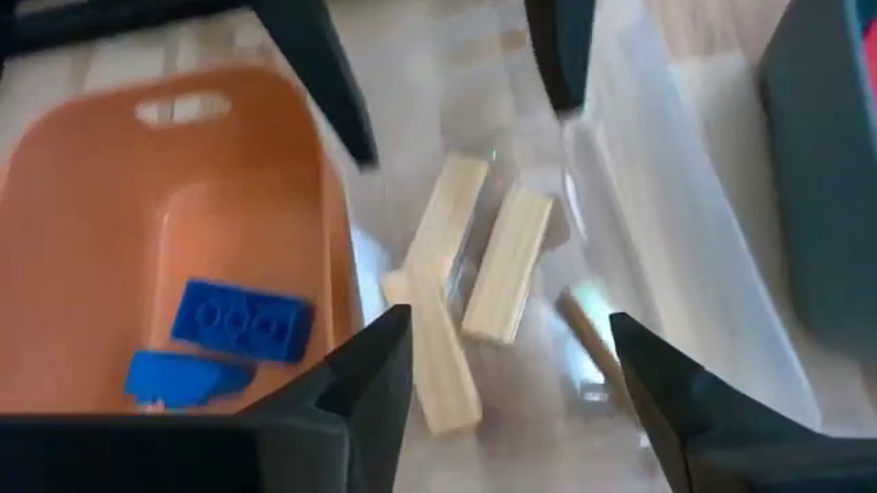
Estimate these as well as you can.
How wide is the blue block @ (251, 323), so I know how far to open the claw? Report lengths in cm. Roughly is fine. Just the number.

3

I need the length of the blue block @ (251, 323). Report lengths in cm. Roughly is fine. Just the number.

7

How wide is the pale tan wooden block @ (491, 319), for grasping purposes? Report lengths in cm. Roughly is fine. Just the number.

2

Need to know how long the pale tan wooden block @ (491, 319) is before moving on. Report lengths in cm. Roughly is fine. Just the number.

7

